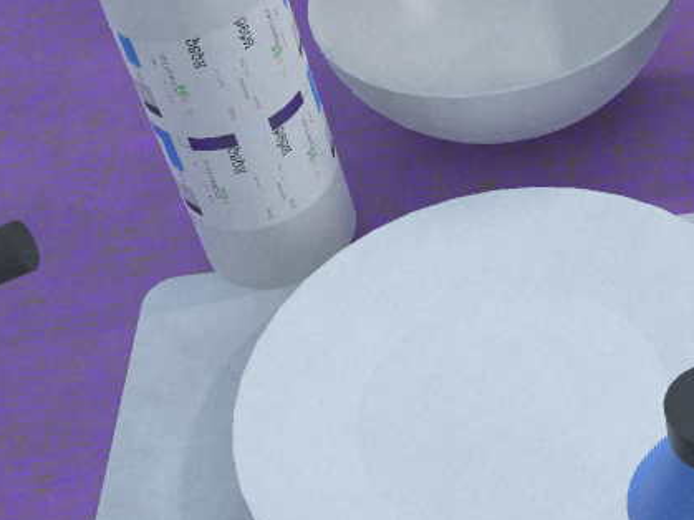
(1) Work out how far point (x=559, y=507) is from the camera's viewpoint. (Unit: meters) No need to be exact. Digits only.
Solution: 0.60
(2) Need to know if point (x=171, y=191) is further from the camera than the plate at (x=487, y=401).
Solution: yes
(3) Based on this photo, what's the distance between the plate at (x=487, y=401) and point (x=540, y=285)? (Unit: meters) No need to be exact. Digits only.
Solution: 0.07
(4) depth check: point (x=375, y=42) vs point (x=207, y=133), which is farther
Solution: point (x=375, y=42)
